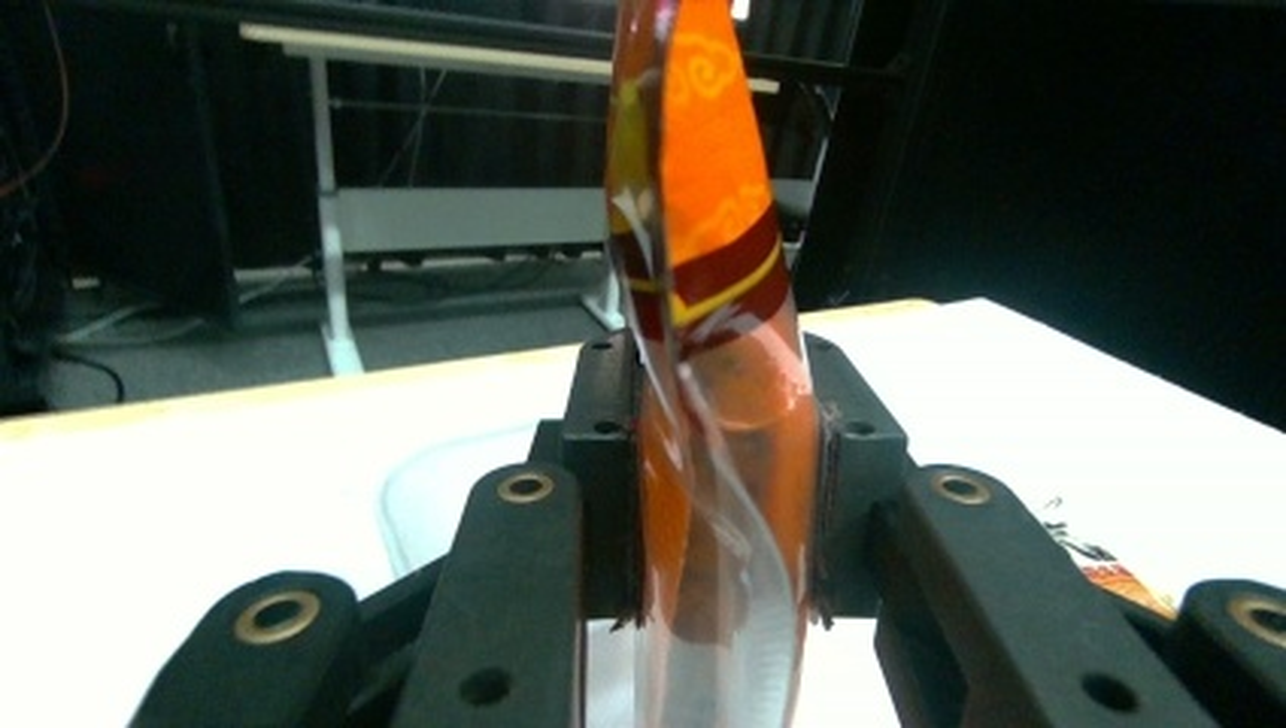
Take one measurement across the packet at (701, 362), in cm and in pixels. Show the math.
Physical span ≈ 1.8 cm
Endpoints: (645, 366), (803, 356)
Apparent span = √((803 - 645)² + (366 - 356)²) = 158 px
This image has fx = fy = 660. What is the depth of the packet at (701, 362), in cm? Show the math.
Depth = focal length × physical span / apparent span = 660 × 1.8 / 158 = 7.5 cm
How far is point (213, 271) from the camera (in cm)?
138.8
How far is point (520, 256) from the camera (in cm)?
230.3
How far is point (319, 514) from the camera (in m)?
0.28
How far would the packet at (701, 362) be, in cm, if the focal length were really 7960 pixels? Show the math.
Depth = focal length × physical span / apparent span = 7960 × 1.8 / 158 = 90.7 cm
